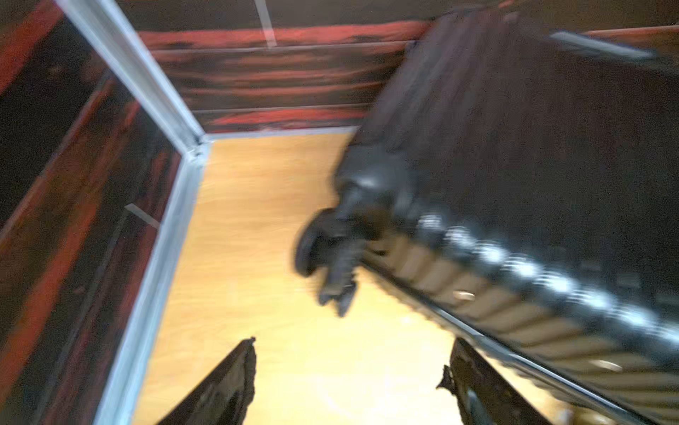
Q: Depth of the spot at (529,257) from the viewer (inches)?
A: 6.1 in
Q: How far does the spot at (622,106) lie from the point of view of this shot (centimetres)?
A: 22.2 cm
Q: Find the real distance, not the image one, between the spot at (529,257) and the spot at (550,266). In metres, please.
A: 0.013 m
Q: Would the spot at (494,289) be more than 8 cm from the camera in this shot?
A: yes
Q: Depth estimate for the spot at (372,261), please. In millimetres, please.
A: 248 mm
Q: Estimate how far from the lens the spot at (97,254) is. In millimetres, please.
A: 329 mm
